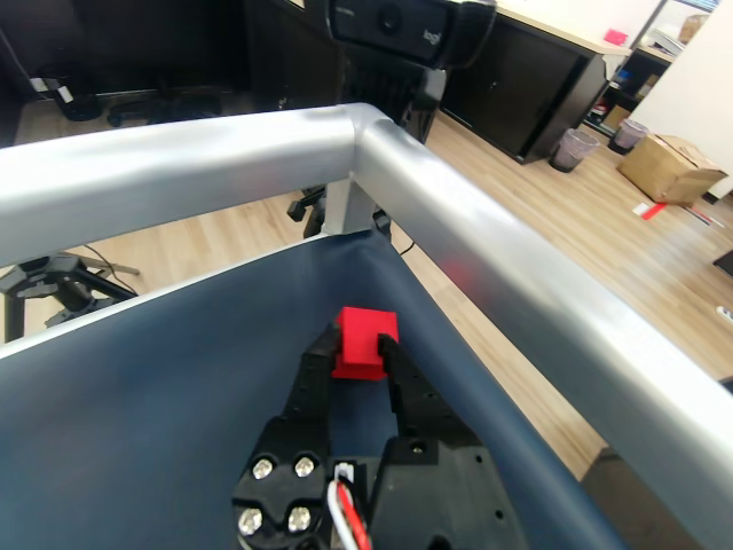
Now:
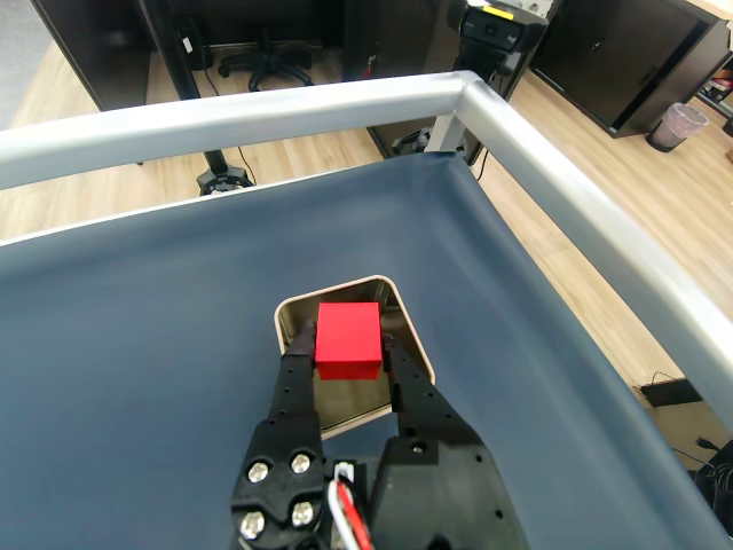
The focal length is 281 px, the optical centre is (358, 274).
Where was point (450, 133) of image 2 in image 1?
[353, 206]
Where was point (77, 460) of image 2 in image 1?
out of view
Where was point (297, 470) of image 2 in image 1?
on the gripper
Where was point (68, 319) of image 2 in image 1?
out of view
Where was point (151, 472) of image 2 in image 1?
out of view
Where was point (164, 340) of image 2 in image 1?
out of view
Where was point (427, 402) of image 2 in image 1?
on the gripper
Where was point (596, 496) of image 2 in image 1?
out of view
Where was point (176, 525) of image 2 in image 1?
out of view
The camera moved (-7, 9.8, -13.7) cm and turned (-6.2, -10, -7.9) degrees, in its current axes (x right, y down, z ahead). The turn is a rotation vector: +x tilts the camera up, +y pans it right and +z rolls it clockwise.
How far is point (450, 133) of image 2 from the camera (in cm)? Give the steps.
Match in image 1: (353, 206)
Lens distortion: small
Without the rotation = (353, 206) rotated by (6.2, 10, 7.9) degrees = (415, 175)
Shift in y = 175 - 133 = 42 px
Pixels from centre = 175 - 274 = -99 px
Depth = (focal length * move down - pixels from centre * move ahead) / shift = (281 * 9.8 - (-99) * (-13.7)) / 42 = (2753.8 - 1356.3) / 42 = 1397.5 / 42 = 33.3 cm
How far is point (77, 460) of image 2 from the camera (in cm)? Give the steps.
Match in image 1: out of view, so can't triangulate
Estimated depth ~ 17.4 cm
